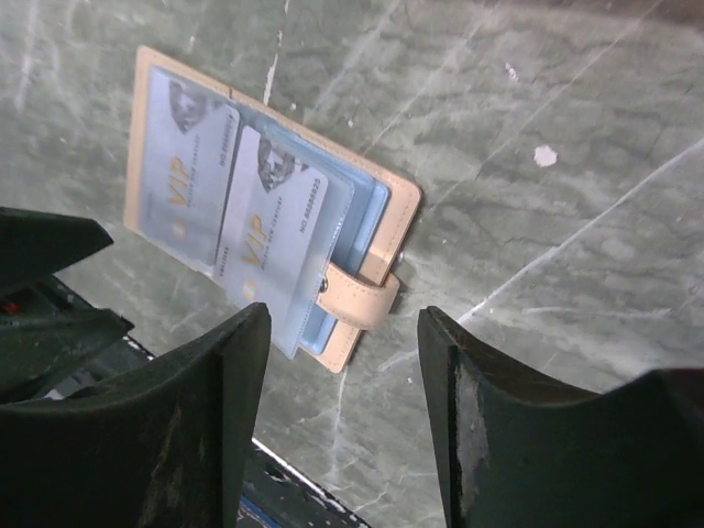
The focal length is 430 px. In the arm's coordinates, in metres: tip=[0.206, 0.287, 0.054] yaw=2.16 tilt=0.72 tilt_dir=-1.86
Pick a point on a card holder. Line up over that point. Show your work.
Card holder: at (360, 299)
Going straight down, the gripper lands at: (404, 269)
Gap right in the picture: about -0.013 m
Gap up in the picture: about -0.012 m
Picture right, in the arm's axes = (cos(yaw), sin(yaw)) = (cos(2.16), sin(2.16)) = (-0.556, 0.831)
Picture up, in the arm's axes = (-sin(yaw), cos(yaw)) = (-0.831, -0.556)
Move = gap right * picture right + gap up * picture up = -0.013 * (-0.556, 0.831) + (-0.012) * (-0.831, -0.556) = (0.017, -0.004) m
Target = tip + move = (0.206, 0.287) + (0.017, -0.004) = (0.223, 0.283) m
Length of the move = sqrt(0.017^2 + (-0.004)^2) = 0.017 m
Already lined up (within 0.02 m)? 0.017 < 0.02, so yes
